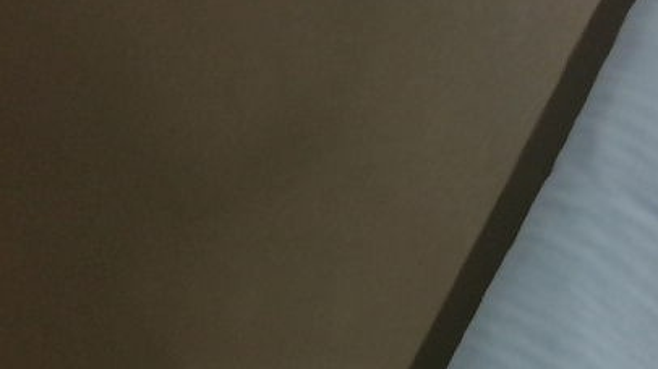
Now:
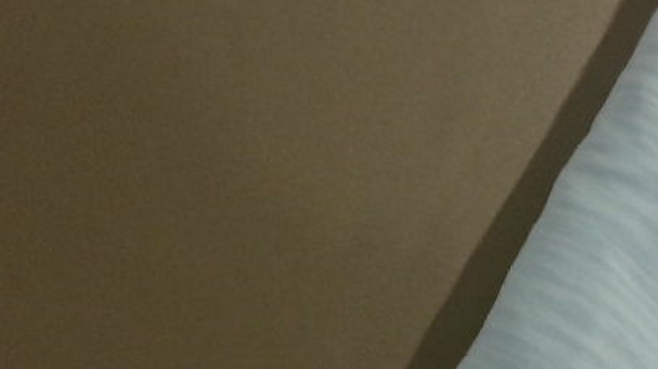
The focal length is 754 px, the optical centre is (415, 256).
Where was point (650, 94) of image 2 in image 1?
[603, 138]
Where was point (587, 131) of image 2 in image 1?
[550, 175]
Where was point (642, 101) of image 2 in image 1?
[595, 146]
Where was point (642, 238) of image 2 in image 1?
[602, 264]
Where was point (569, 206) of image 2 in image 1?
[535, 240]
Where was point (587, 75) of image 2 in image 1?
[547, 126]
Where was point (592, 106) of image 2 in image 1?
[553, 152]
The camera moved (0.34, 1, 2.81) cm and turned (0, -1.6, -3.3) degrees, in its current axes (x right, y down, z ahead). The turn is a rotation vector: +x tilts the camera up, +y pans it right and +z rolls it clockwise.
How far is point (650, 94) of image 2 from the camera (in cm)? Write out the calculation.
Same point in image 1: (603, 138)
Lens distortion: small
Without the rotation = (603, 138) rotated by (0, 1.6, 3.3) degrees = (632, 149)
Disparity in y = 149 - 94 = 55 px
Pixels from centre = 149 - 256 = -107 px
Depth = (focal length × move down - pixels from centre × move ahead) / disparity = (754 × 1 - (-107) × 2.81) / 55 = (754 - (-300.67)) / 55 = 1054.67 / 55 = 19.2 cm
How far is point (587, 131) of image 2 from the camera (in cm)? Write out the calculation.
Same point in image 1: (550, 175)
Lens distortion: small
Without the rotation = (550, 175) rotated by (0, 1.6, 3.3) degrees = (576, 183)
Disparity in y = 183 - 131 = 52 px
Pixels from centre = 183 - 256 = -73 px
Depth = (focal length × move down - pixels from centre × move ahead) / disparity = (754 × 1 - (-73) × 2.81) / 52 = (754 - (-205.13)) / 52 = 959.13 / 52 = 18.4 cm
